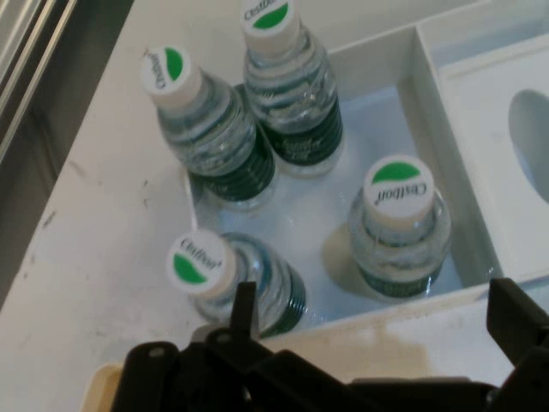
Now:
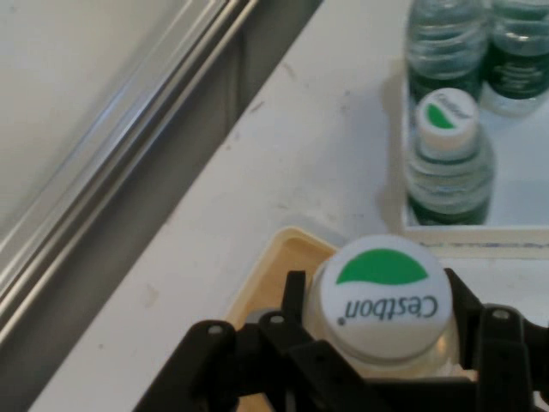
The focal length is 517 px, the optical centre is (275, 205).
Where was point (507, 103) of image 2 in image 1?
[304, 169]
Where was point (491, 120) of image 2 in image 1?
[295, 186]
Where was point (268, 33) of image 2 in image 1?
[70, 104]
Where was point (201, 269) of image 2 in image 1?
out of view
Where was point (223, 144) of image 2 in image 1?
[18, 272]
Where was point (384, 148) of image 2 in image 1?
hidden
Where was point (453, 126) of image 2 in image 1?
[206, 279]
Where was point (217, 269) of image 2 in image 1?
out of view
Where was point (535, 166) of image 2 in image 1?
[348, 228]
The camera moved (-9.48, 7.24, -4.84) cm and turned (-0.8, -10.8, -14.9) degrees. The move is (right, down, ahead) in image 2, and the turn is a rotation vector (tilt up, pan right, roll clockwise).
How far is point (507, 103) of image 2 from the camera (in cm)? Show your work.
Match in image 1: (304, 169)
Lens distortion: small
Corrected for the turn = (304, 169) rotated by (0.8, 10.8, 14.9) degrees = (413, 182)
Disparity in x = 413 − 507 = -94 px
Pixels from centre = 413 − 275 = 138 px
Depth = (focal length × move right − pixels from centre × move ahead) ÷ disparity = (517 × (-9.48) − 138 × (-4.84)) ÷ (-94) = (-4901.16 − (-667.92)) ÷ (-94) = -4233.24 ÷ (-94) = 45.0 cm
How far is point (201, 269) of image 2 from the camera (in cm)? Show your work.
Match in image 1: out of view, so can't triangulate
Estimated depth ≈ 53.3 cm
